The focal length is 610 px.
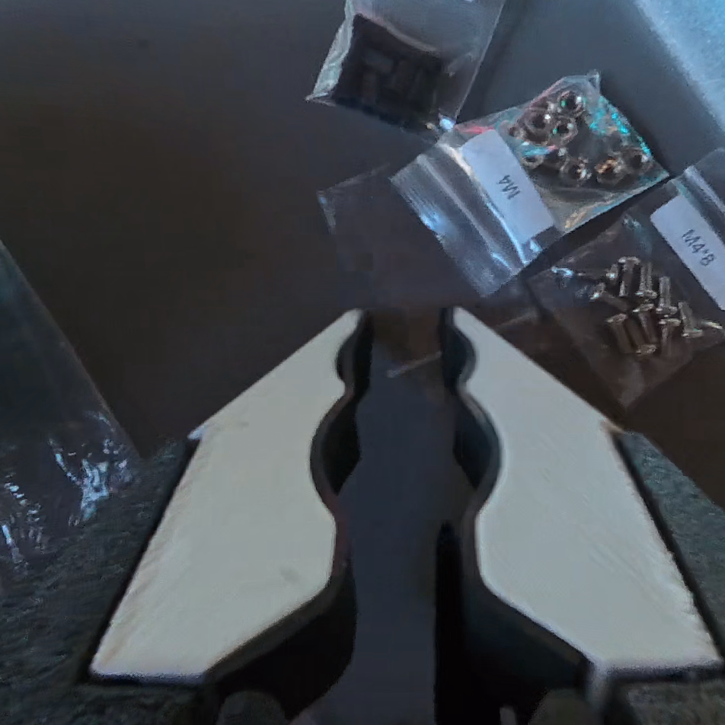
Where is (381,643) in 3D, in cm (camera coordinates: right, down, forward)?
(0.6, 6.9, 14.7)

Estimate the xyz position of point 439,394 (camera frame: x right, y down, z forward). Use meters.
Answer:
(0.020, 0.008, 0.152)

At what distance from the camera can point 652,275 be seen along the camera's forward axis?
14.7cm

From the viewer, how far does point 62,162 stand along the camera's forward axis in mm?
170

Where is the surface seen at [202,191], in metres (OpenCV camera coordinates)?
(-0.040, -0.044, 0.165)

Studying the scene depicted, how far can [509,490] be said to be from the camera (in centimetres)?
8.3

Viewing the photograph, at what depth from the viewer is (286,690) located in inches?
2.80

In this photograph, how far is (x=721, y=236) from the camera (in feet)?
0.48

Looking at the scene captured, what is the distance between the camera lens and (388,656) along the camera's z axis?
0.15 m

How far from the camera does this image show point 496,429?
0.309 feet

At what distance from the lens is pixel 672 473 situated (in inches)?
3.28

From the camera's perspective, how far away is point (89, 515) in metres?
0.16

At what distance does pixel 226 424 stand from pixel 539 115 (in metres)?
0.11
